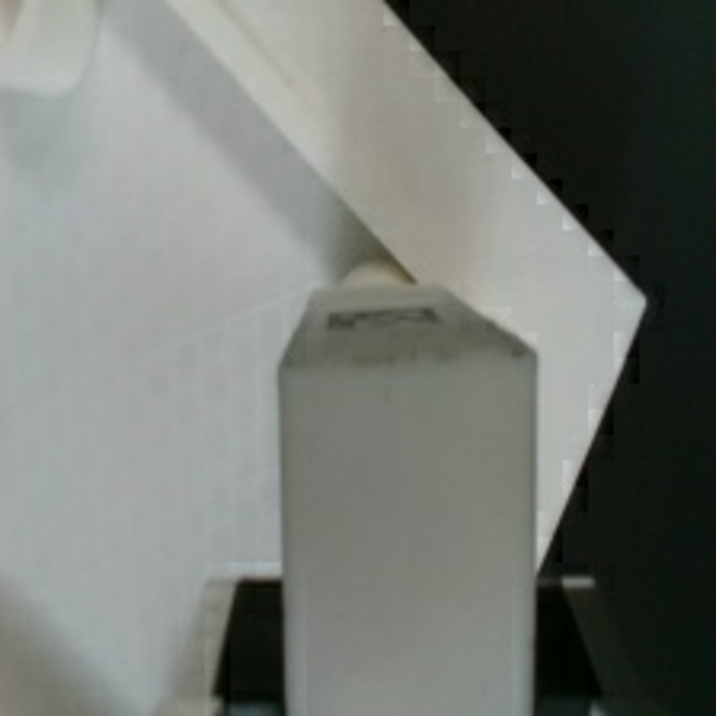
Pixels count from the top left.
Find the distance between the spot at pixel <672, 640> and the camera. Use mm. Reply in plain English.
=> The estimated depth of the spot at pixel <672, 640> from the camera is 155 mm.
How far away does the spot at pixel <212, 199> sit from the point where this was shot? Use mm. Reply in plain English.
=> The estimated depth of the spot at pixel <212, 199> from the camera is 149 mm.
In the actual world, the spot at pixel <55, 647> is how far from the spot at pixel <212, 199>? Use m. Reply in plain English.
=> The actual distance between the spot at pixel <55, 647> and the spot at pixel <212, 199> is close to 0.102 m.
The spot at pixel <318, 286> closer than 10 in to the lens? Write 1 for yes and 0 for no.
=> 1
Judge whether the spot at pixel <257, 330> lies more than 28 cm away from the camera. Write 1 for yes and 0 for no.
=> 0
